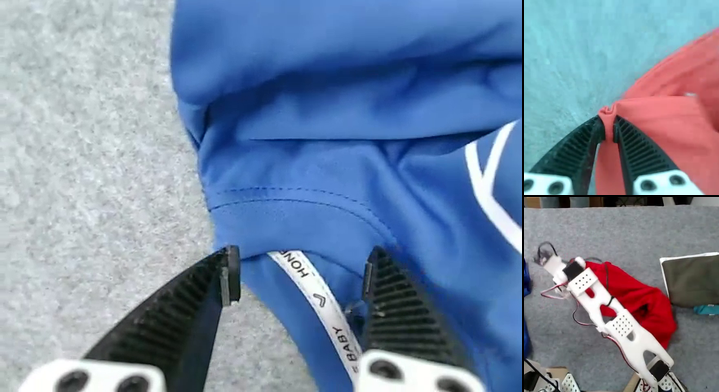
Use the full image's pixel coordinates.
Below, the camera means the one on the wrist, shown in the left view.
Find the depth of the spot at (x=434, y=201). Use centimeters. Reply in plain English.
The z-distance from the camera to the spot at (x=434, y=201) is 11.8 cm.
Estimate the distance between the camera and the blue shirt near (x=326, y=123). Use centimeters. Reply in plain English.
The blue shirt near (x=326, y=123) appears at a camera distance of 12.6 cm.
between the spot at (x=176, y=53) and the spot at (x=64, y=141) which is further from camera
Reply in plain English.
Depth comparison of the spot at (x=176, y=53) and the spot at (x=64, y=141): the farther is the spot at (x=64, y=141).
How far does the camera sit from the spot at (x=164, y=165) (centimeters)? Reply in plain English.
The depth at the spot at (x=164, y=165) is 14.6 cm.
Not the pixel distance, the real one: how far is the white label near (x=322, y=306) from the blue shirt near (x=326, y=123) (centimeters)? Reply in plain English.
The estimated distance from the blue shirt near (x=326, y=123) to the white label near (x=322, y=306) is 6.4 cm.
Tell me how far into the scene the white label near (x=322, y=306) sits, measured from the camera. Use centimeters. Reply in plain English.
The camera sees the white label near (x=322, y=306) at a depth of 13.1 cm.
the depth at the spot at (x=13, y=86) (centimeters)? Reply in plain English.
The range from the camera to the spot at (x=13, y=86) is 15.1 cm.
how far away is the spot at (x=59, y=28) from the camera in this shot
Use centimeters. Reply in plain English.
Judging by eye, the spot at (x=59, y=28) is 14.7 cm from the camera.
